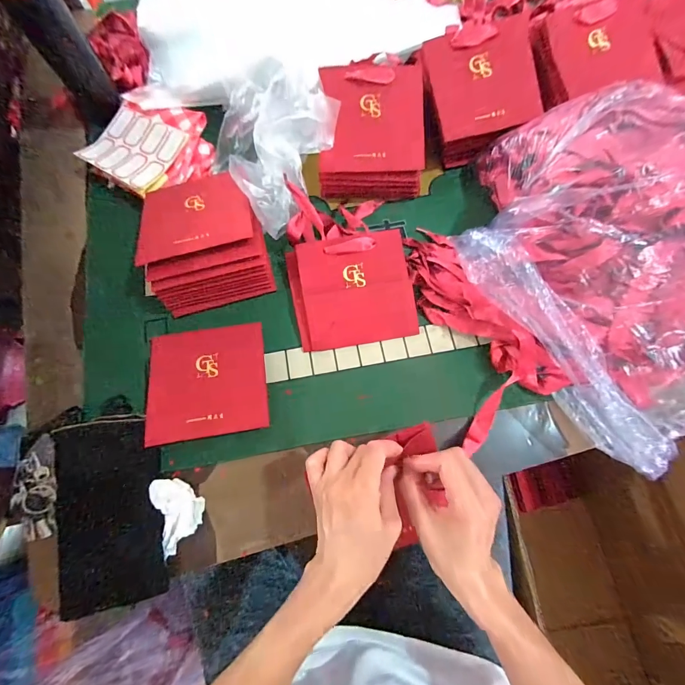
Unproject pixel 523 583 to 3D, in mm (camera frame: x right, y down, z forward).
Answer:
(232, 309, 447)

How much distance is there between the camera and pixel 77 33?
0.459 meters

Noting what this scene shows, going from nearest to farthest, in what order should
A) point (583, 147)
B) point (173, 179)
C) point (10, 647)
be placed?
1. point (583, 147)
2. point (173, 179)
3. point (10, 647)

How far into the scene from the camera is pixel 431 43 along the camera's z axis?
47.1 centimetres

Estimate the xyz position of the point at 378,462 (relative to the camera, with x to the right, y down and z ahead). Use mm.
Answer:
(32, 106, 309)

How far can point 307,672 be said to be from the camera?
1.348 feet

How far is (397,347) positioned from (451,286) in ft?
0.338

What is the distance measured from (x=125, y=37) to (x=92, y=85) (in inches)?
6.39

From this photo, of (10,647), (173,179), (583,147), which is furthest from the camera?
(10,647)

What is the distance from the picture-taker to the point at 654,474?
0.354 meters

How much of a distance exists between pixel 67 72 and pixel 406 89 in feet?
1.494

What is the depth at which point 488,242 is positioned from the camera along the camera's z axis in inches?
15.27

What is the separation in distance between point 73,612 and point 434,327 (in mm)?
509

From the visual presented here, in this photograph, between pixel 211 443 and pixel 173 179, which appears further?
pixel 173 179

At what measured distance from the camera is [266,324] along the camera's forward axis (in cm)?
48.2

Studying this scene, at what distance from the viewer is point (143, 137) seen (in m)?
0.515

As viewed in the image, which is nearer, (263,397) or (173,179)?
(263,397)

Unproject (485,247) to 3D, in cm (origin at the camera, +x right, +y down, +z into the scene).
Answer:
(16.2, -10.7, 39.4)

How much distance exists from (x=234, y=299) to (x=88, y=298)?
0.635 feet

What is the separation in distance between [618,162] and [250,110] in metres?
0.459

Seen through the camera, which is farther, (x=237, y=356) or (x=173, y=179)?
(x=173, y=179)

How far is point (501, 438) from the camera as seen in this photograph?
1.403 ft

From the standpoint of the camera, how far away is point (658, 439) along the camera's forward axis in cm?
34.4
